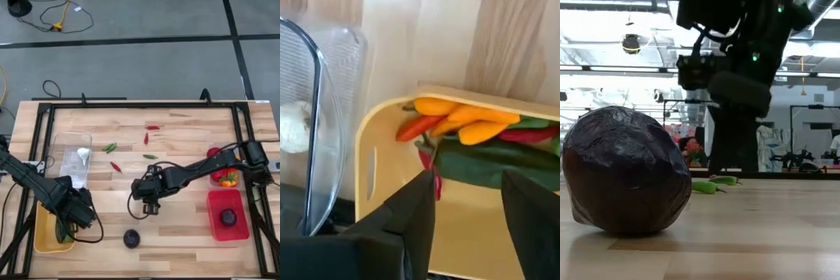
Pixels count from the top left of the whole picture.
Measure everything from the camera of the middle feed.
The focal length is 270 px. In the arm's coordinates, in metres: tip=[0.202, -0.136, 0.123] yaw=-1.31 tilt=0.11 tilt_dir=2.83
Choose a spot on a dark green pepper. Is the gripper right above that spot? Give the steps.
Dark green pepper: at (507, 162)
Spot straight below the gripper: (465, 104)
Offset right in the picture ≈ 0.036 m
Offset up in the picture ≈ -0.050 m
Picture right, in the arm's axes = (cos(yaw), sin(yaw)) = (cos(-1.31), sin(-1.31)) = (0.258, -0.966)
Picture up, in the arm's axes = (-sin(yaw), cos(yaw)) = (0.966, 0.258)
Move = offset right · picture right + offset up · picture up = 0.036 · (0.258, -0.966) + (-0.050) · (0.966, 0.258) = (-0.039, -0.048) m
Target = tip + move = (0.202, -0.136) + (-0.039, -0.048) = (0.163, -0.184) m
Length of the move = √((-0.039)² + (-0.048)²) = 0.062 m
Lined up (within 0.02 m)? 0.062 ≥ 0.02, so no
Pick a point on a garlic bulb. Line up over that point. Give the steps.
Garlic bulb: at (289, 126)
Spot straight below the gripper: (465, 104)
Offset right in the picture ≈ -0.140 m
Offset up in the picture ≈ -0.017 m
Picture right, in the arm's axes = (cos(yaw), sin(yaw)) = (cos(-1.31), sin(-1.31)) = (0.258, -0.966)
Picture up, in the arm's axes = (-sin(yaw), cos(yaw)) = (0.966, 0.258)
Move = offset right · picture right + offset up · picture up = -0.140 · (0.258, -0.966) + (-0.017) · (0.966, 0.258) = (-0.053, 0.131) m
Target = tip + move = (0.202, -0.136) + (-0.053, 0.131) = (0.149, -0.005) m
Length of the move = √((-0.053)² + 0.131²) = 0.141 m
Already lined up (within 0.02 m)? 0.141 ≥ 0.02, so no
